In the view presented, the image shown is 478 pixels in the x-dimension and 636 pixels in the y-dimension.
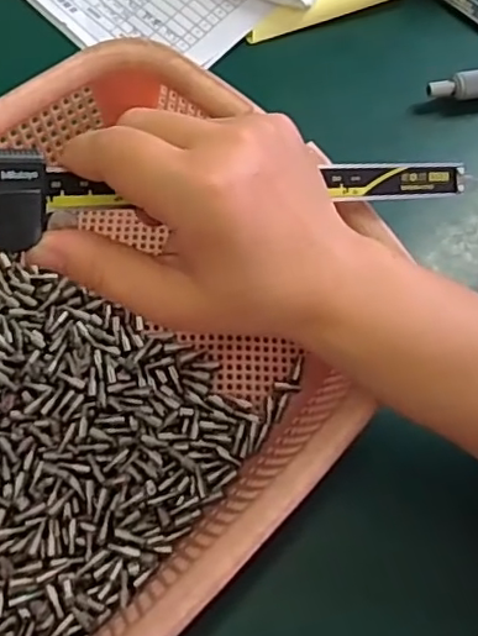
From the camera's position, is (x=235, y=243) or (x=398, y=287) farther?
(x=398, y=287)

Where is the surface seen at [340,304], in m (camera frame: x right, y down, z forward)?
(0.036, -0.007, 0.258)

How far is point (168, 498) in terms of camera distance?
341mm

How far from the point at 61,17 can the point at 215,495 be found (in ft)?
1.031

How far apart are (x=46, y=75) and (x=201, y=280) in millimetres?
159

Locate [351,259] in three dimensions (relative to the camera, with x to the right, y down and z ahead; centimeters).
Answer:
(4.1, -2.3, 26.2)

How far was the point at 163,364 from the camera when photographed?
0.362 m

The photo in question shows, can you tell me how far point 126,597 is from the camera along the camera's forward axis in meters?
0.324

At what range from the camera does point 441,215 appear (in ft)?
1.356

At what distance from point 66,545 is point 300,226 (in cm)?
17.8

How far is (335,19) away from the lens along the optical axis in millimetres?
456

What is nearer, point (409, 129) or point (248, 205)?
point (248, 205)

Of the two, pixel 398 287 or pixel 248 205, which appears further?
pixel 398 287

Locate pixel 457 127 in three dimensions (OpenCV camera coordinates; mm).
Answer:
(141, -122, 437)

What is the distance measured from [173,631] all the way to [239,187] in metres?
0.151

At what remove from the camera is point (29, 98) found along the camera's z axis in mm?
326

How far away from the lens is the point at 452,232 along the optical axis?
1.354 feet

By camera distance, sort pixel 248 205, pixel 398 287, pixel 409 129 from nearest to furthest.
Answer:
pixel 248 205, pixel 398 287, pixel 409 129

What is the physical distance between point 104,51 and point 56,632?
0.255 meters

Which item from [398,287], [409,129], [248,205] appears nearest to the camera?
[248,205]

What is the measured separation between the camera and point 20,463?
34.1cm

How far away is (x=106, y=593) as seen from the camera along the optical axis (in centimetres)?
32.5

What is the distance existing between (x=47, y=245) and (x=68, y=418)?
0.404 feet
